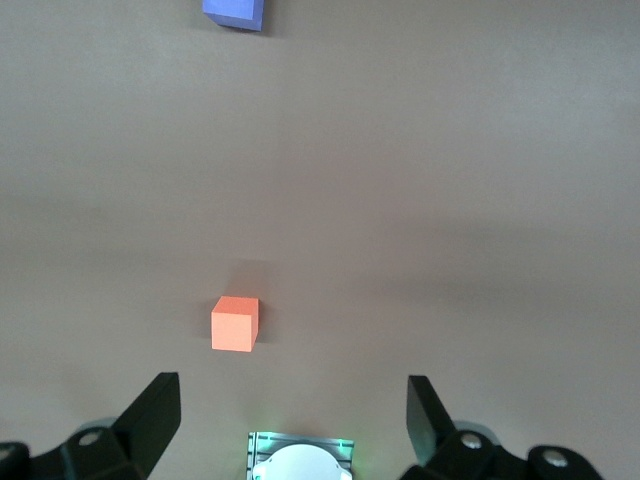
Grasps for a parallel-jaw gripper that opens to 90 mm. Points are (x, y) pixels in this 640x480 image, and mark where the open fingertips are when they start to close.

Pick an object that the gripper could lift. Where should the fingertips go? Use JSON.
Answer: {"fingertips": [[208, 317], [264, 324]]}

